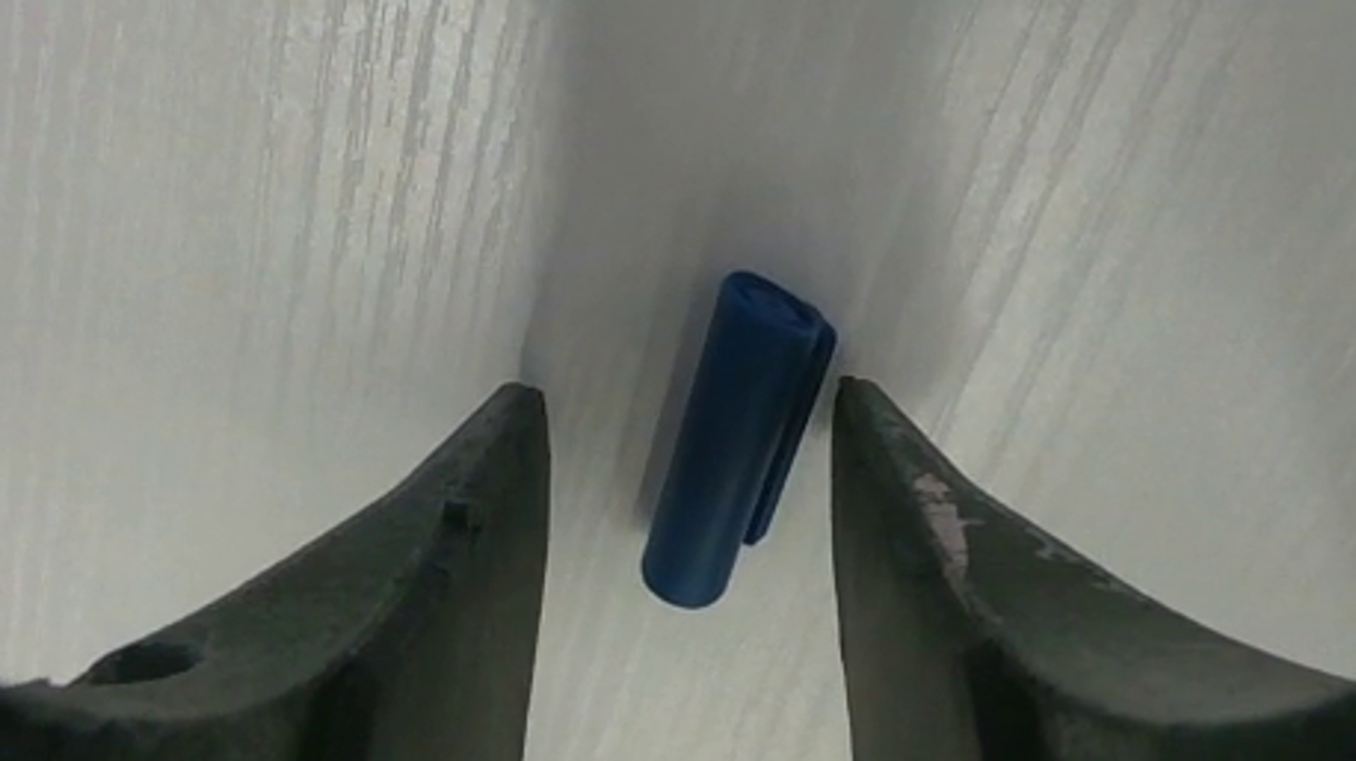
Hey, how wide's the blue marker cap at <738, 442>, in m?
0.014 m.

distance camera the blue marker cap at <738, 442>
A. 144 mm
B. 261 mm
A

